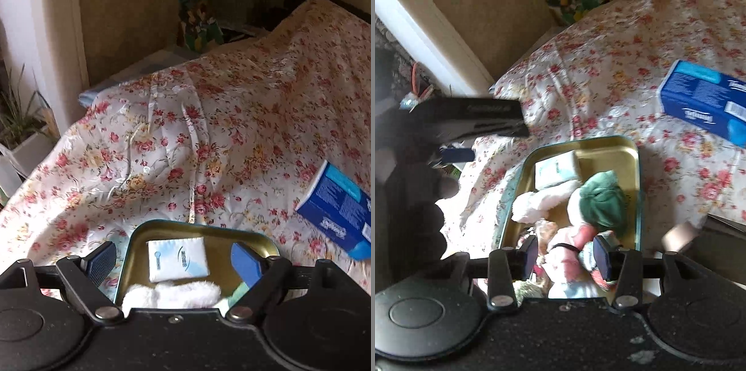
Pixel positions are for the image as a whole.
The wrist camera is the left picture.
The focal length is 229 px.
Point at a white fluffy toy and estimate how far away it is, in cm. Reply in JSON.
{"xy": [173, 294], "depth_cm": 22.9}
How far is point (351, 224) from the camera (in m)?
0.27
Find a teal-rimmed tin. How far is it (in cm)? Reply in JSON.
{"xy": [204, 227], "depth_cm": 30.1}
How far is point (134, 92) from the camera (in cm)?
34.9
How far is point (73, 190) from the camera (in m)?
0.33
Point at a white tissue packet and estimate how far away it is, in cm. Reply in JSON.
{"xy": [178, 260], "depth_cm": 27.2}
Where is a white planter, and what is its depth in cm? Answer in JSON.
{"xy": [27, 146], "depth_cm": 43.8}
